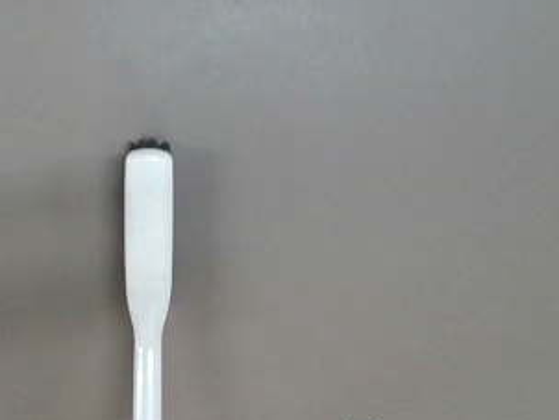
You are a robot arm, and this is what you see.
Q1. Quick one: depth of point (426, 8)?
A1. It's about 0.628 m away.

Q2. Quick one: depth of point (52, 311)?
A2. It's about 0.627 m away.

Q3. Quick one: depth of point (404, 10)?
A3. It's about 0.625 m away.

